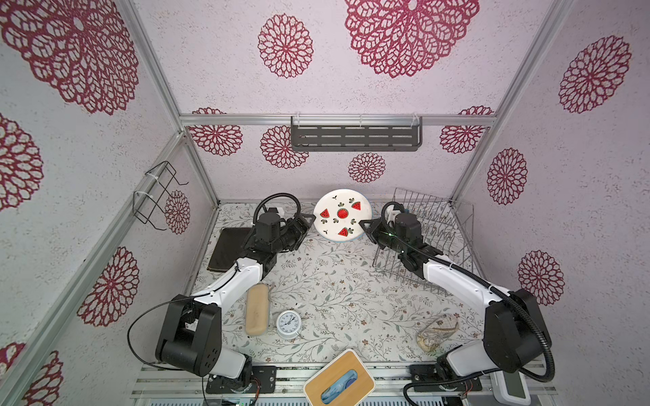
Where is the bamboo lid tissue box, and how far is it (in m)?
(342, 379), 0.725 m
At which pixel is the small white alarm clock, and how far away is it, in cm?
(288, 323), 82.9 cm
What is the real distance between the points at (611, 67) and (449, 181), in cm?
63.2
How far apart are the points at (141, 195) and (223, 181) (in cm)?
46.2
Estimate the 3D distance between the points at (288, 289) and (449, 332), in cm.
56.8
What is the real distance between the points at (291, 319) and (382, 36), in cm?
92.9
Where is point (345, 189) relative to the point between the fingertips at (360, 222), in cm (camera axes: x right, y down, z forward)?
-4.7, -11.4, 3.5
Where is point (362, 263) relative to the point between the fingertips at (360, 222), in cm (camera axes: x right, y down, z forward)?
3.0, 16.6, 16.9
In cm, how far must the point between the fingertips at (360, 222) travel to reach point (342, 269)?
24.7
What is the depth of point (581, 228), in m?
0.671
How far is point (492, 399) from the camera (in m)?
0.729
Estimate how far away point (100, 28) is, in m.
0.624
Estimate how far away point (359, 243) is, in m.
1.084
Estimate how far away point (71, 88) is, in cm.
55.4
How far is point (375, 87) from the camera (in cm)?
87.0
